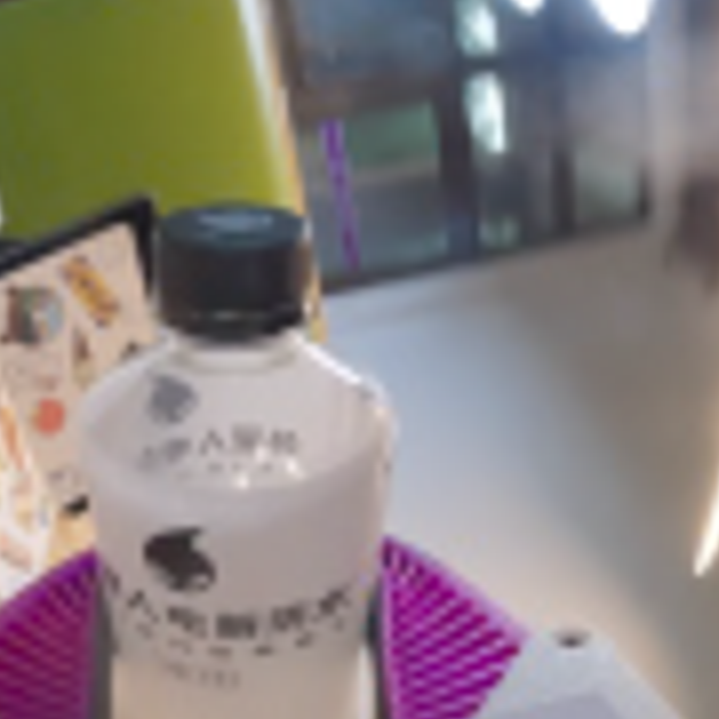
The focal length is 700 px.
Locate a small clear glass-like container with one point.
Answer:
[235, 587]

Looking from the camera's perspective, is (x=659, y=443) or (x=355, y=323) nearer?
(x=659, y=443)

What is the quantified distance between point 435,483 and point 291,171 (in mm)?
1306

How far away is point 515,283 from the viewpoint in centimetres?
320.2

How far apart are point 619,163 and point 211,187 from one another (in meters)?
2.82

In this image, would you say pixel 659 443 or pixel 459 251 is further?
pixel 459 251

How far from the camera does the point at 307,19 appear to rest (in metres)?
2.66

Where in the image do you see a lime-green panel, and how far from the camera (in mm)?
(115,107), 985 mm

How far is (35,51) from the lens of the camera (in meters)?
0.93

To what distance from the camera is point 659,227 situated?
3466 mm

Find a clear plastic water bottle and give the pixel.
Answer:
(227, 531)

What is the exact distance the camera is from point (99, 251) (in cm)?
54.4

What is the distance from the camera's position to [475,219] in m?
3.32

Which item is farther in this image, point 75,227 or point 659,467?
point 659,467

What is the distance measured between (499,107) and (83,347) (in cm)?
287.2

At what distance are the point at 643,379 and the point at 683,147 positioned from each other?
60.61 inches

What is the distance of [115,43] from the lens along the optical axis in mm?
954

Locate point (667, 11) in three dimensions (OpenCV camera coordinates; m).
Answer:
(1.590, -1.609, 2.870)

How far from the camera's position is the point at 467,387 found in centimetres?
260.0

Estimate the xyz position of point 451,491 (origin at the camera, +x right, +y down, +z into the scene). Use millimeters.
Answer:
(293, 411, 2144)
